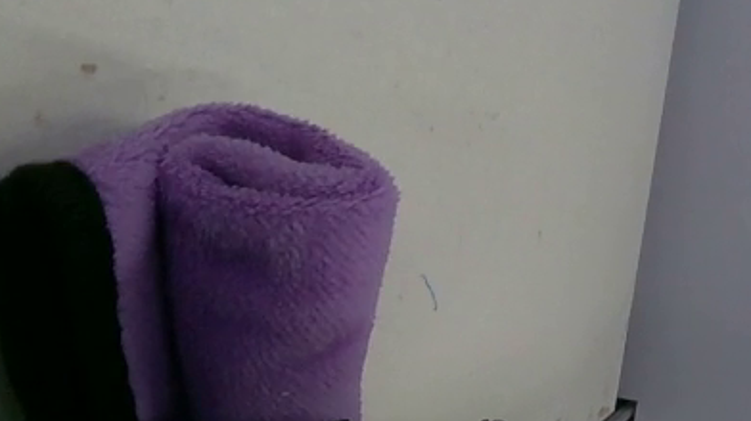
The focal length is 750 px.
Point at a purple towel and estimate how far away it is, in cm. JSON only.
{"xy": [251, 219], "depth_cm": 12.6}
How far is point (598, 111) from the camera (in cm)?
49.7
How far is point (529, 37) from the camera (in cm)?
36.6
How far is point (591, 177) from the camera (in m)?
0.509
